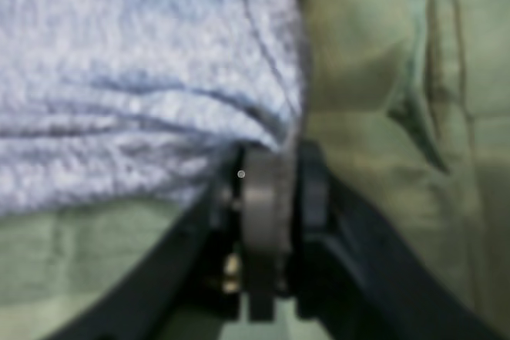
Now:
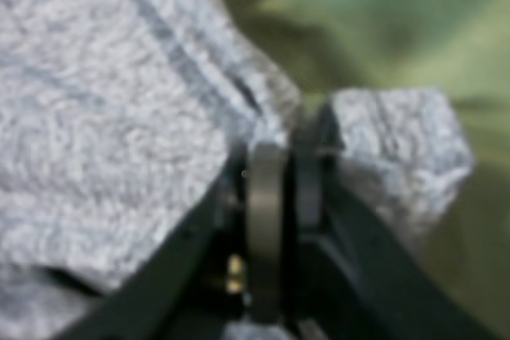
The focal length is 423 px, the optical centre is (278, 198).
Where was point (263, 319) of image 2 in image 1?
on the gripper
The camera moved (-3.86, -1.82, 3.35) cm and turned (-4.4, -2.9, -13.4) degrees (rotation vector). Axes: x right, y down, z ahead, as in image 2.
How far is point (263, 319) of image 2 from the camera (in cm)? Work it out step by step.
Same point in image 1: it moves with the camera, so can't triangulate
Depth by eye ≈ 10.0 cm
